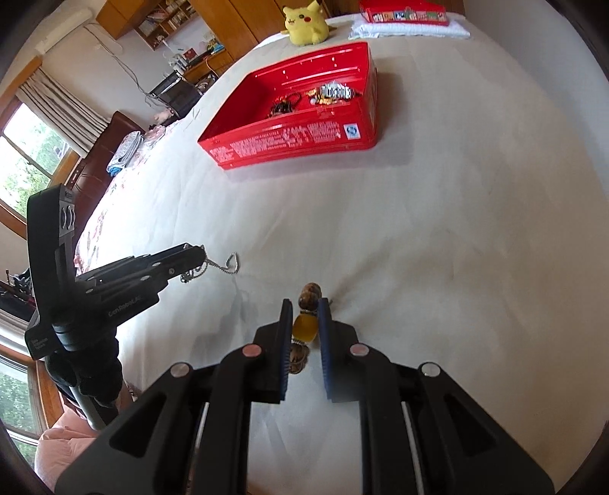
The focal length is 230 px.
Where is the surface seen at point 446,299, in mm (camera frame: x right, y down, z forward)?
(112, 39, 158)

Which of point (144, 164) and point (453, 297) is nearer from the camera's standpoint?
point (453, 297)

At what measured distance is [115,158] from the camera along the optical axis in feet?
5.19

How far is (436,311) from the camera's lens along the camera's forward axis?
158 millimetres

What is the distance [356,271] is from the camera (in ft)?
0.65

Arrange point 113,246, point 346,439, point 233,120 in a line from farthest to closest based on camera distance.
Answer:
point 113,246
point 233,120
point 346,439

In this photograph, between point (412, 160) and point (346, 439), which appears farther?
point (412, 160)

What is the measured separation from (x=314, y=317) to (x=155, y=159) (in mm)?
684

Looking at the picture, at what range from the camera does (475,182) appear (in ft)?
0.60

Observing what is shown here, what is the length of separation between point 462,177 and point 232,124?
1.186 feet

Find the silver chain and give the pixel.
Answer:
(220,266)

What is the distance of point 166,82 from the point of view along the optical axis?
5.081ft

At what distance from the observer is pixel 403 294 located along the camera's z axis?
0.574 ft

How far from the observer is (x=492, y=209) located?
6.54 inches

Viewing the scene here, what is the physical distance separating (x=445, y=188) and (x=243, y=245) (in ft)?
0.74

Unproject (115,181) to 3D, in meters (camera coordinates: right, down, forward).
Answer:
(-1.823, -0.663, 1.623)

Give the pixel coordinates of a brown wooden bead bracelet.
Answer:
(306,329)

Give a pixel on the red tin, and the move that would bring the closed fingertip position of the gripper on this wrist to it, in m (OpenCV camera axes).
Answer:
(297, 140), offset (-0.011, -0.168, 0.132)

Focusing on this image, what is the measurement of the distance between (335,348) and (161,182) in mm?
537

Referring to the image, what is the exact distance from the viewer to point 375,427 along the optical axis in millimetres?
43
